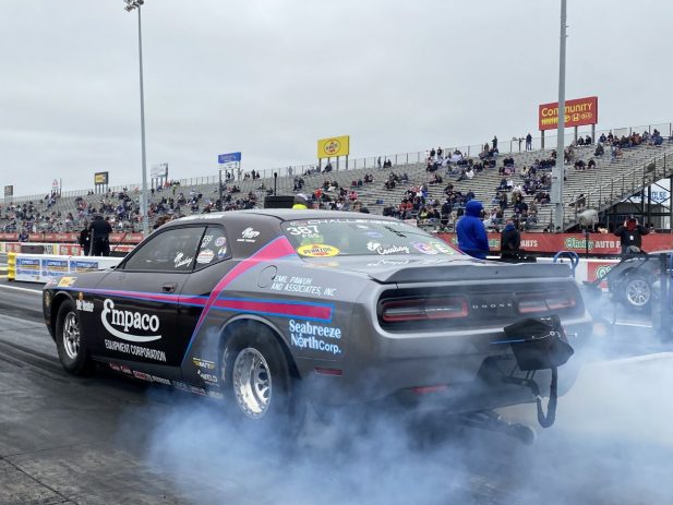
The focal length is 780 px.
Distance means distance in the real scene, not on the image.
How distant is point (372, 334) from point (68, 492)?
1.68 m

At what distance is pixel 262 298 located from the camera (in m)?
4.53

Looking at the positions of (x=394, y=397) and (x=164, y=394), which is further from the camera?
(x=164, y=394)

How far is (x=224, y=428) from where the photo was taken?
4.76 m

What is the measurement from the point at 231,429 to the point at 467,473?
1449mm

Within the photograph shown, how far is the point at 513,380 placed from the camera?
169 inches

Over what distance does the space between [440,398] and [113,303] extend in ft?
9.23

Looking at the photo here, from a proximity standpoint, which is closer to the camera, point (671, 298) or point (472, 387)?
point (472, 387)

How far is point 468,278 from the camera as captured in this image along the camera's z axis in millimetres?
4329

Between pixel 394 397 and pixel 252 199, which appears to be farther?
pixel 252 199

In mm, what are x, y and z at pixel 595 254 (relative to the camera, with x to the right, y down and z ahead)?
(6412, 60, 20209)

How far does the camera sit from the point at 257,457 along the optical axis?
4.29m

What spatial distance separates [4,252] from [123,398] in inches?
1201

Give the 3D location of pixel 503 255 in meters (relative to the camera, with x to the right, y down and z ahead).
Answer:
(2.55, 0.05, 12.32)

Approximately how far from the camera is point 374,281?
4024mm

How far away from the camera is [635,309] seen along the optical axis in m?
12.0

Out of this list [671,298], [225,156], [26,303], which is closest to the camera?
[671,298]

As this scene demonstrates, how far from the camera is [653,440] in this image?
194 inches

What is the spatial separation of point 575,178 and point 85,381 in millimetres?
30534

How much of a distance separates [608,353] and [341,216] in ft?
13.0

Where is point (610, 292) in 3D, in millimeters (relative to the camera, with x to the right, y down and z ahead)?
(3995, 596, 11902)

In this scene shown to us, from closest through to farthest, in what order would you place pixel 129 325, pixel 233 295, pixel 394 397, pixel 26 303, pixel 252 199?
pixel 394 397 → pixel 233 295 → pixel 129 325 → pixel 26 303 → pixel 252 199

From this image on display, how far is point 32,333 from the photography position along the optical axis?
31.3 ft
